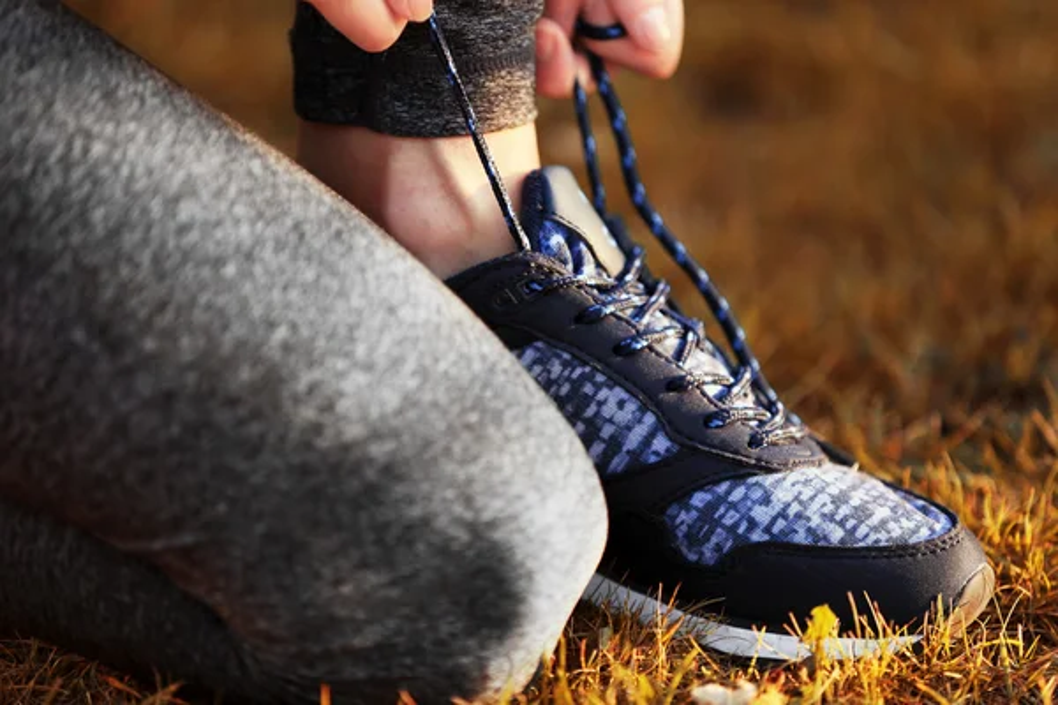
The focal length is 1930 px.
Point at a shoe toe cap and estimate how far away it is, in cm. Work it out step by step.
Pixel: (857, 582)
Endpoints: (685, 596), (991, 578)
Span in pixels = sqrt((991 - 685)^2 + (596 - 578)^2) = 307 px
True span: about 11.0 cm
Depth = focal length * true span / span in pixels = 1930 * 11.0 / 307 = 69.2 cm
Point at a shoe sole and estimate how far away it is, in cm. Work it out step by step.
Pixel: (774, 640)
Endpoints: (584, 598), (965, 626)
Span in pixels = sqrt((965 - 584)^2 + (626 - 598)^2) = 382 px
True span: about 13.9 cm
Depth = focal length * true span / span in pixels = 1930 * 13.9 / 382 = 70.2 cm
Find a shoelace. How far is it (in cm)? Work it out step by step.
Pixel: (633, 254)
Endpoints: (436, 18), (771, 441)
Span in pixels = sqrt((771 - 436)^2 + (441 - 18)^2) = 540 px
True span: about 20.8 cm
Depth = focal length * true span / span in pixels = 1930 * 20.8 / 540 = 74.3 cm
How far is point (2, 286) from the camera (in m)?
0.597
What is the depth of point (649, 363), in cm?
71.7
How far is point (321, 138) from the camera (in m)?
0.767
